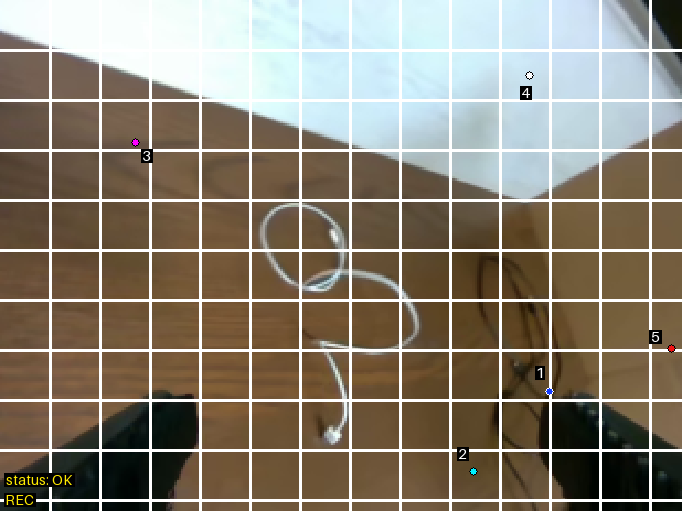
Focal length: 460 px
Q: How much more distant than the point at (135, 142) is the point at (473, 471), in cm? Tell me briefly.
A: Approximately 12.9 cm.
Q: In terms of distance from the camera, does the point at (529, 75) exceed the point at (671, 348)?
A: No
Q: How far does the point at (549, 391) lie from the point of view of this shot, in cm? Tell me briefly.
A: 79.7 cm or so.
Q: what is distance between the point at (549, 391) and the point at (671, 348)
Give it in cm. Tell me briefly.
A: Around 25.4 cm.
